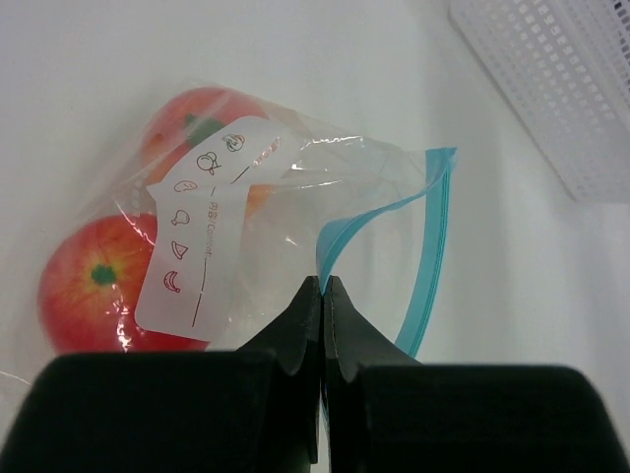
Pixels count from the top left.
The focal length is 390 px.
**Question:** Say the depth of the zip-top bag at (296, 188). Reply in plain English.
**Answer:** The range from the camera to the zip-top bag at (296, 188) is 0.274 m.

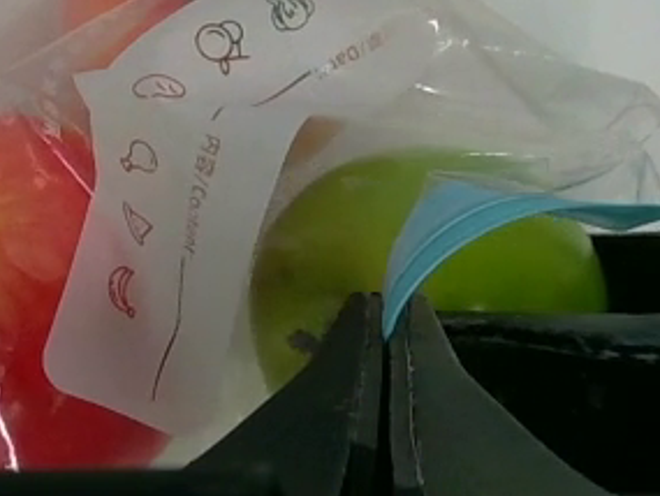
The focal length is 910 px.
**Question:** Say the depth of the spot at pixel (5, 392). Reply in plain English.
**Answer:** The range from the camera to the spot at pixel (5, 392) is 0.171 m.

